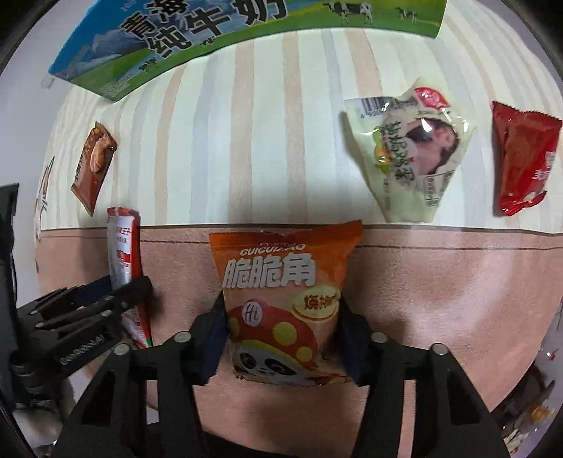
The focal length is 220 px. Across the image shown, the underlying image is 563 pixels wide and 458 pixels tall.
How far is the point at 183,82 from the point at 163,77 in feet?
0.107

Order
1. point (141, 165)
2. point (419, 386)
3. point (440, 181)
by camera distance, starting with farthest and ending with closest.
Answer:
point (141, 165)
point (440, 181)
point (419, 386)

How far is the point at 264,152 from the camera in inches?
4.28

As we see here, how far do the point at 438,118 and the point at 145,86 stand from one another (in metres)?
0.221

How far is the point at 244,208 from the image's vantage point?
114 millimetres

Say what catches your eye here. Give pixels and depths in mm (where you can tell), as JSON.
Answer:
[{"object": "orange corn-snack bag", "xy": [282, 282], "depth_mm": 86}, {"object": "red packet", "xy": [521, 155]}, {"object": "striped tablecloth", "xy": [264, 141], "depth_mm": 108}, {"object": "blue-green milk carton box", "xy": [176, 39]}, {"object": "pale chicken-feet pouch", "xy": [408, 148]}]

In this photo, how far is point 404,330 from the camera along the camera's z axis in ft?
0.319

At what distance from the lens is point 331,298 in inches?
3.25

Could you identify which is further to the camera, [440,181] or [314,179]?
[314,179]

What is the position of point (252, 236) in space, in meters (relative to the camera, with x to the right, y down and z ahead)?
(-0.013, 0.000, 0.104)

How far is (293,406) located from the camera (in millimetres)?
116

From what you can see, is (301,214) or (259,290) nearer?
(259,290)

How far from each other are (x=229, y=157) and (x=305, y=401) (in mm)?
161

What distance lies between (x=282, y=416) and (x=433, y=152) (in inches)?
7.35

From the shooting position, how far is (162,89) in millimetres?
124

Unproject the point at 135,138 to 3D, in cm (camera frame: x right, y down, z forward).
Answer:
(-11.7, -8.0, 13.3)

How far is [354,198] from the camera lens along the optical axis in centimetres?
10.0

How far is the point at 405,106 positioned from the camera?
7.5 cm
